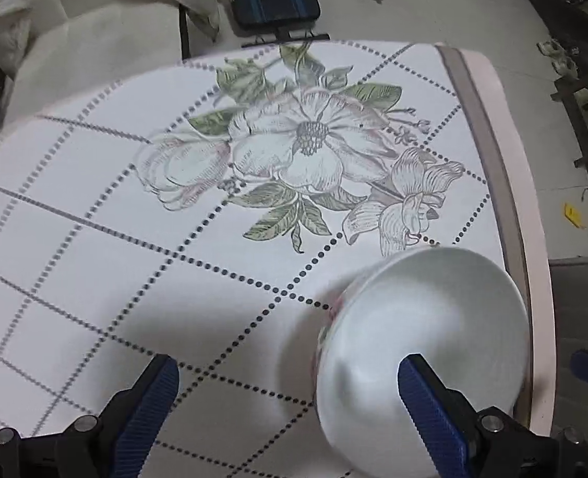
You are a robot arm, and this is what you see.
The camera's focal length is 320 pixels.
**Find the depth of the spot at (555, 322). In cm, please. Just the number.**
32.1

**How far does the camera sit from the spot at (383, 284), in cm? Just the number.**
16.8

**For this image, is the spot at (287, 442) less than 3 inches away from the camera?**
Nope.

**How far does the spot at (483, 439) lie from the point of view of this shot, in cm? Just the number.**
5.9

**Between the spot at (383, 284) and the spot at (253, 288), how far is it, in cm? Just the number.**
7.0

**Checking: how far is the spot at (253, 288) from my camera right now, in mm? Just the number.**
162

